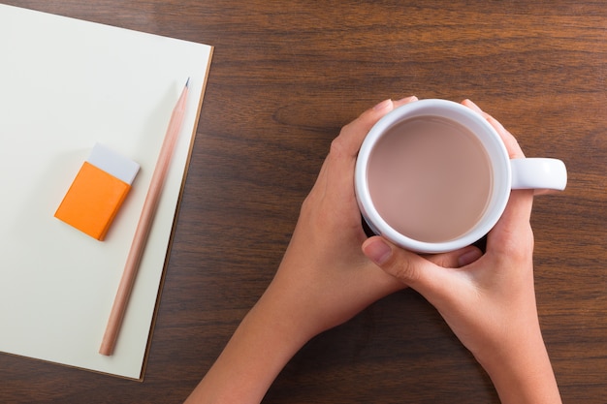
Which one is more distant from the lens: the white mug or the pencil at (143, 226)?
The pencil
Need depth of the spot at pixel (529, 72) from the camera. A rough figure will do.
Approximately 43 centimeters
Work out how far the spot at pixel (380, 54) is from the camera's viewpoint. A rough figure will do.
Approximately 43 centimeters
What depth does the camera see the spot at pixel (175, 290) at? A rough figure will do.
Approximately 41 centimeters
